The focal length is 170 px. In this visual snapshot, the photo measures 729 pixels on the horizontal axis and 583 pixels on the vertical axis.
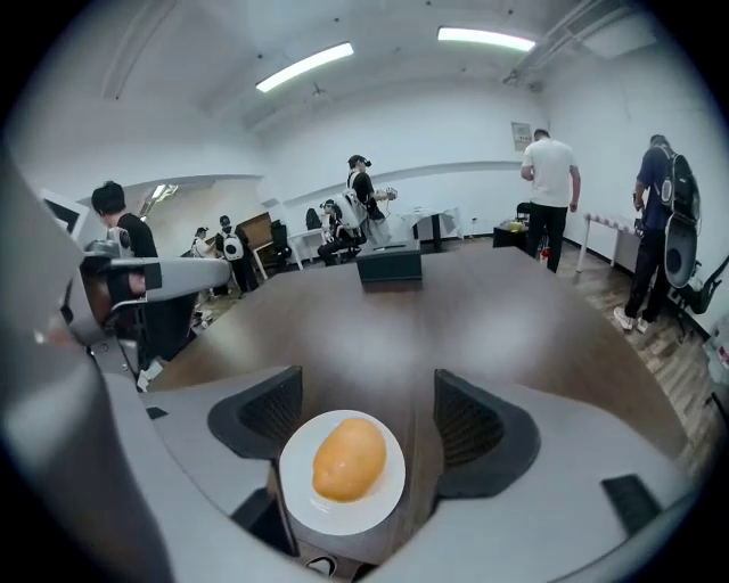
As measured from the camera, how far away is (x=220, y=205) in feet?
10.198

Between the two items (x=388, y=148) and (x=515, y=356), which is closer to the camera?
(x=515, y=356)

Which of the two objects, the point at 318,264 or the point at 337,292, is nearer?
the point at 337,292

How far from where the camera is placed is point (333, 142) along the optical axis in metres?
2.314

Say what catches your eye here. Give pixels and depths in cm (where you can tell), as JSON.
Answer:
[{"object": "small white plate", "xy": [381, 503]}, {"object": "box", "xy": [388, 265], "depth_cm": 52.0}]

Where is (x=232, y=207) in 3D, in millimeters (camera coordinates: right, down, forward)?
(-2963, -1870, 3111)

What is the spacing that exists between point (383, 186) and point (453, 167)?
3.606 feet

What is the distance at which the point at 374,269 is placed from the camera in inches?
21.45

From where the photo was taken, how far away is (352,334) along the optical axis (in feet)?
1.275

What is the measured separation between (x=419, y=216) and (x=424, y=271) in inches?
68.68

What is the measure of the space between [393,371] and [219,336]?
24.39 inches

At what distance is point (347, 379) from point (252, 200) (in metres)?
4.141

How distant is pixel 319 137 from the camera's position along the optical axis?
2305mm

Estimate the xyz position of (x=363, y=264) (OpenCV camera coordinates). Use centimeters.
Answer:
(-0.3, -8.4, 54.8)

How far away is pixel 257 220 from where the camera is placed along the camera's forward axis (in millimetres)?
3344

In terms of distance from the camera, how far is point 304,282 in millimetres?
737

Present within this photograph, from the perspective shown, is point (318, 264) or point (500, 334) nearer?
point (500, 334)

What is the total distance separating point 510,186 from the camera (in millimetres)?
1911
